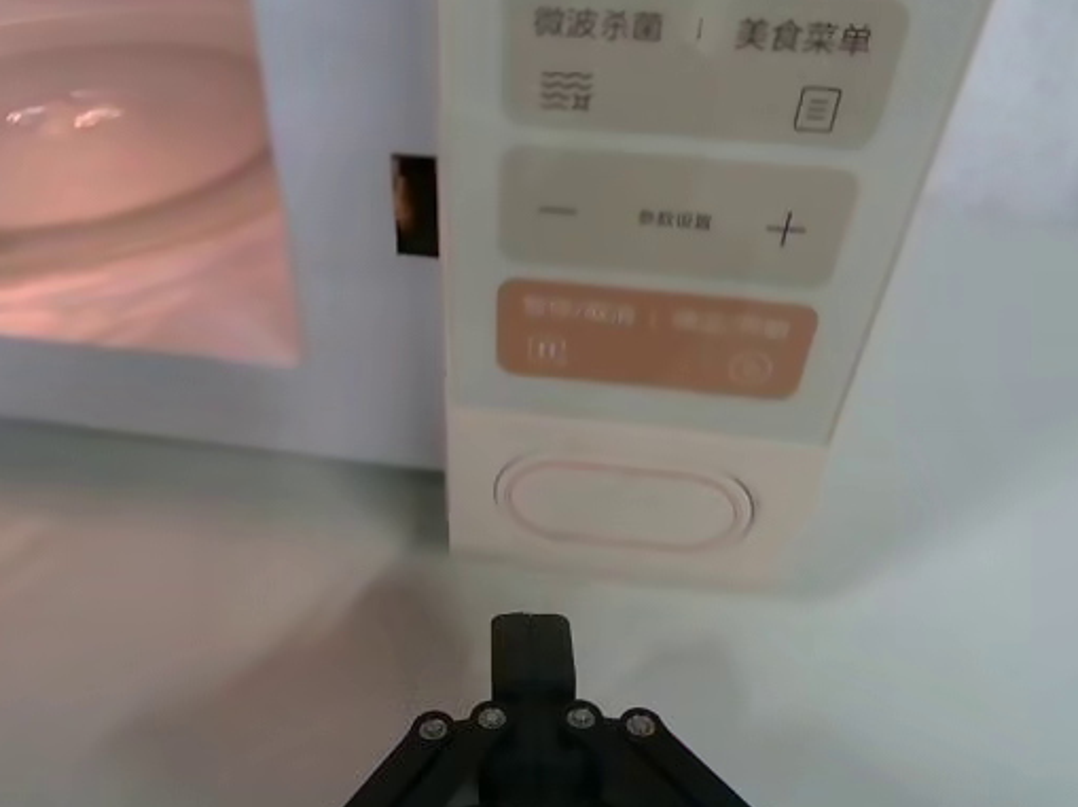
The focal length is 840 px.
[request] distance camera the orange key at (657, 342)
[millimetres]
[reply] 157 mm from the camera.
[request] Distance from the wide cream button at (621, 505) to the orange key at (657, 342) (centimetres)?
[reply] I get 4.6 cm.
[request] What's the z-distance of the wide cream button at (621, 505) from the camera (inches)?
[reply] I'd estimate 7.3 in.
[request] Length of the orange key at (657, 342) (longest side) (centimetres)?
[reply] That's around 5.8 cm.
